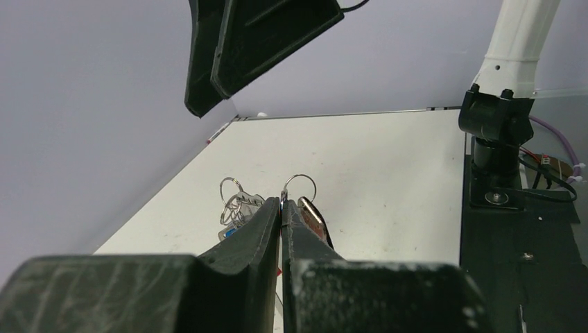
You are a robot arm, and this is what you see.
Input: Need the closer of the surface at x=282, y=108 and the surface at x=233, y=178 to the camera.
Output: The surface at x=233, y=178 is closer.
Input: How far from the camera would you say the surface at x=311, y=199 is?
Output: Around 593 millimetres.
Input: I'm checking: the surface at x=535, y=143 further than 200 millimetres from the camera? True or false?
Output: True
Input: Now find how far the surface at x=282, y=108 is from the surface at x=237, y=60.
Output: ~880 millimetres
